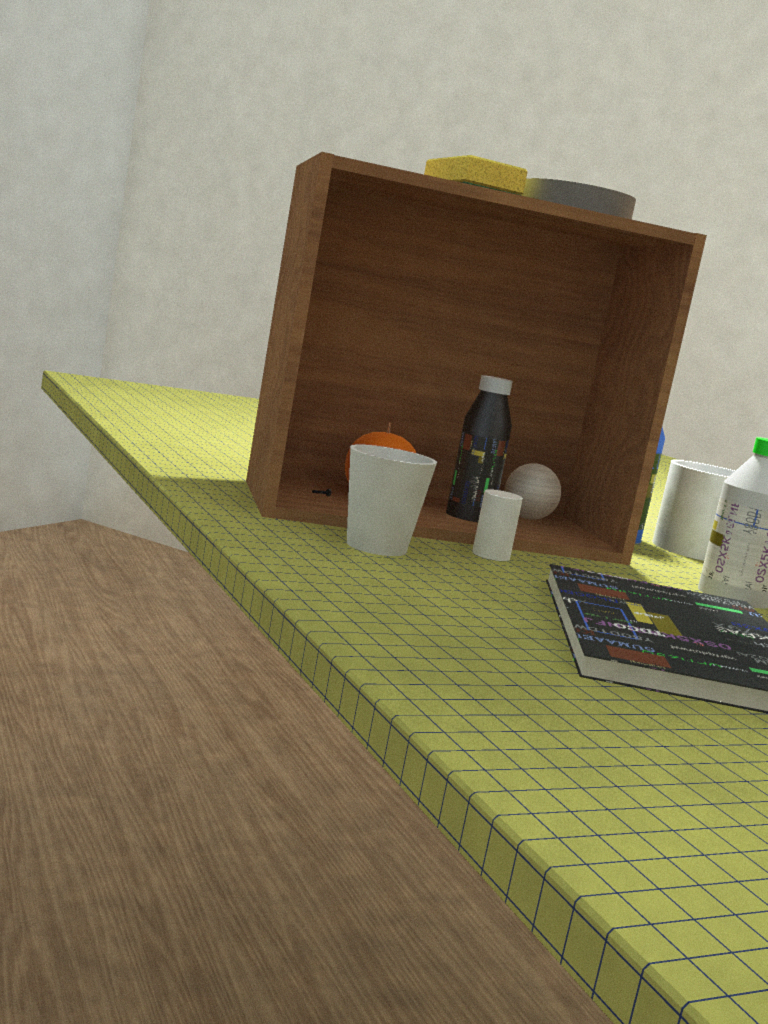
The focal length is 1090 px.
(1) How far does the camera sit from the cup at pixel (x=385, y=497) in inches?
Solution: 33.9in, roughly.
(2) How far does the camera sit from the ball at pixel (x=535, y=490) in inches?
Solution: 42.2in, roughly.
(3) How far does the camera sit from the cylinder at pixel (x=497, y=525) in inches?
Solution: 36.5in, roughly.
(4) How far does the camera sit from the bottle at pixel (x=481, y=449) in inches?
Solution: 40.3in, roughly.
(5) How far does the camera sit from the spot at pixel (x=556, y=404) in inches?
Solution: 44.6in, roughly.
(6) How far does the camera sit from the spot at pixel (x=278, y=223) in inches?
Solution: 153.5in, roughly.
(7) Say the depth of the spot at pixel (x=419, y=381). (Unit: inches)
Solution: Its depth is about 43.1in.
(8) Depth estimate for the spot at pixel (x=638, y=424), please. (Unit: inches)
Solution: 40.1in from the camera.
